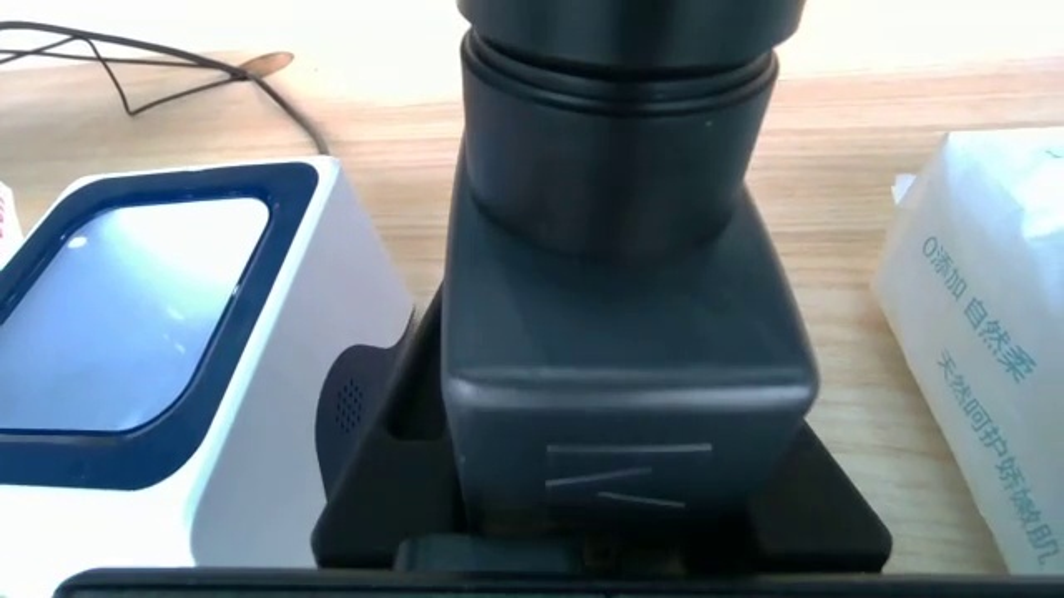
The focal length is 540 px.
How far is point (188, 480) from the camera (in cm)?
9.6
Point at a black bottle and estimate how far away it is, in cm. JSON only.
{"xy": [629, 367], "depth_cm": 5.5}
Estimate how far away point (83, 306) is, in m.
0.13
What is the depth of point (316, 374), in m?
0.13
